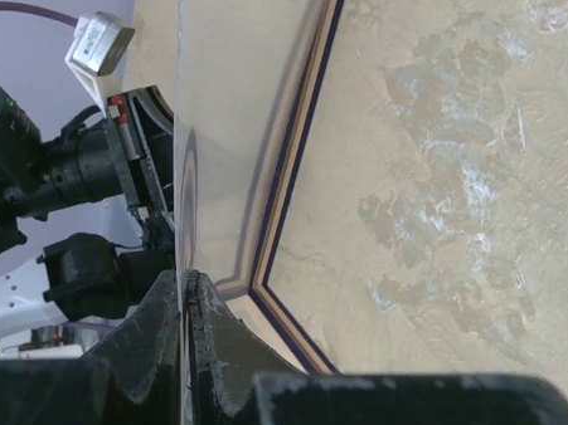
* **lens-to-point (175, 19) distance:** 598 millimeters
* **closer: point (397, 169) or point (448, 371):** Point (448, 371)
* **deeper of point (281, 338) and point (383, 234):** Point (281, 338)
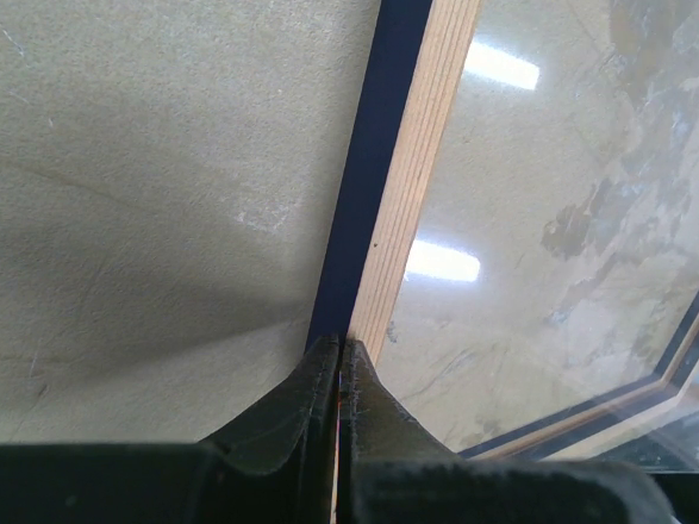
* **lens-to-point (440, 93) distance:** 136 millimeters
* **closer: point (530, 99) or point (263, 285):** Point (263, 285)
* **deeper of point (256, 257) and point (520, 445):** Point (520, 445)
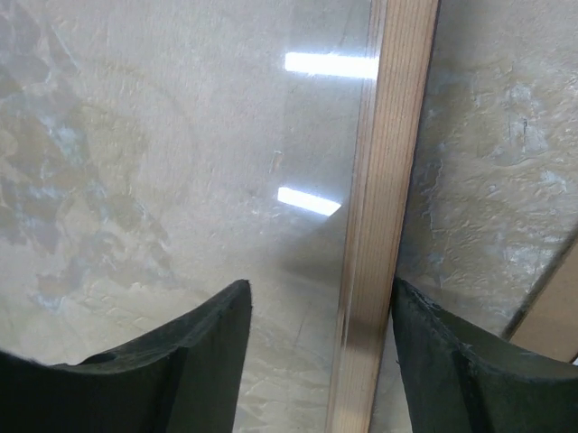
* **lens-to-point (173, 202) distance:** 175 millimeters
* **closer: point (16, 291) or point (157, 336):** Point (157, 336)
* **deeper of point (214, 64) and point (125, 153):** Point (125, 153)
